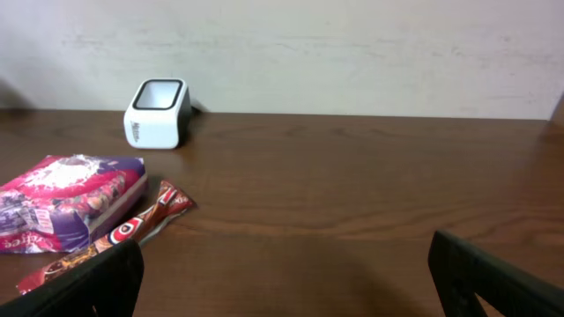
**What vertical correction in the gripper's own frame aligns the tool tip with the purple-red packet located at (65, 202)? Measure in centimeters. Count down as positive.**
7.9

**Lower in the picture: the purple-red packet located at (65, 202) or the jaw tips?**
the jaw tips

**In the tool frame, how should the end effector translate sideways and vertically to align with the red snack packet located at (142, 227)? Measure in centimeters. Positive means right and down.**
[-14.4, 11.9]

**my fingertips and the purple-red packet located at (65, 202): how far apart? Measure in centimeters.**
26.7

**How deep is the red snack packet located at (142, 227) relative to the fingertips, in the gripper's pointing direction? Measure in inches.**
6.6

